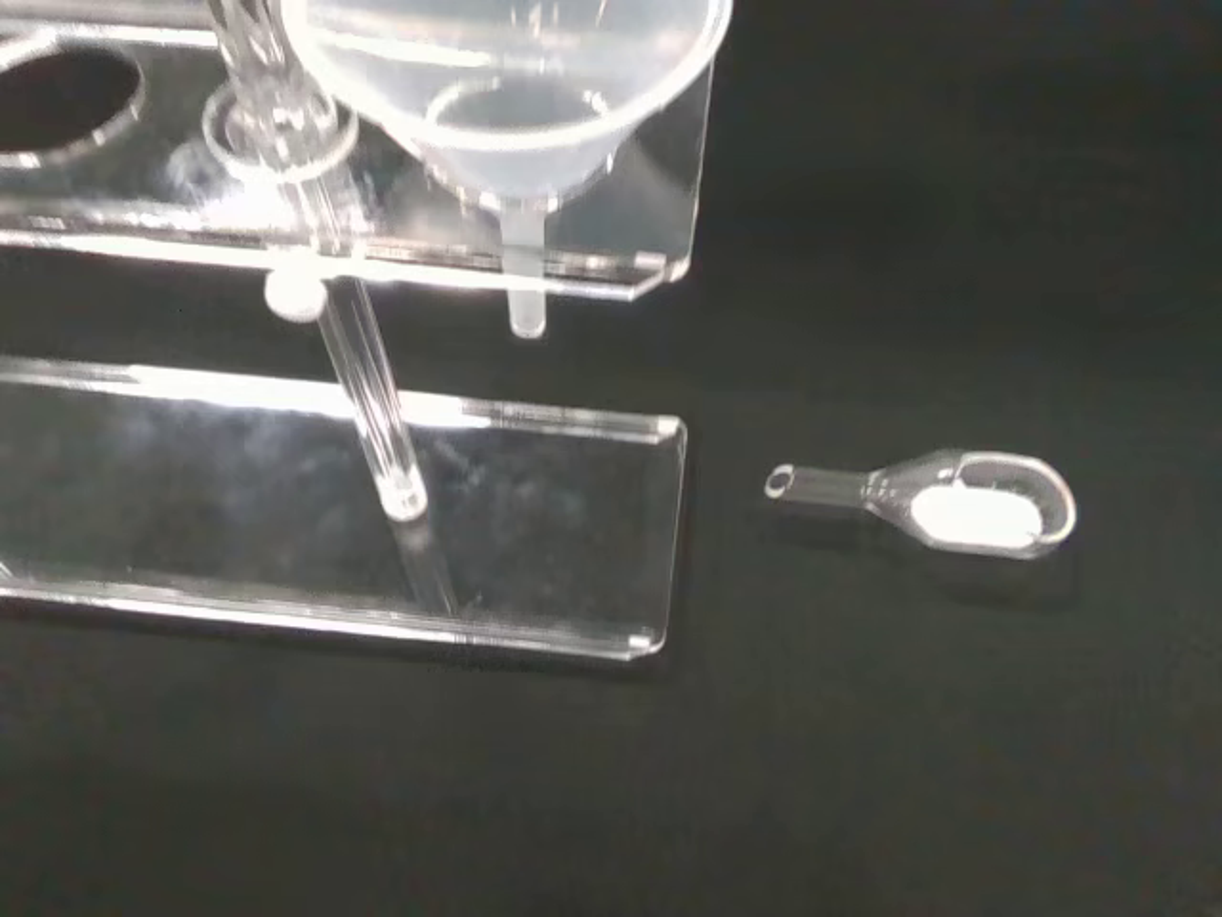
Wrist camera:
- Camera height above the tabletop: 37 cm
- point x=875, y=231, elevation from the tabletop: 0 cm
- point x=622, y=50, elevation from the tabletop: 20 cm
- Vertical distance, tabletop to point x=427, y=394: 0 cm
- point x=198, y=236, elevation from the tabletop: 18 cm
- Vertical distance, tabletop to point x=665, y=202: 19 cm
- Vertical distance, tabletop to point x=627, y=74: 20 cm
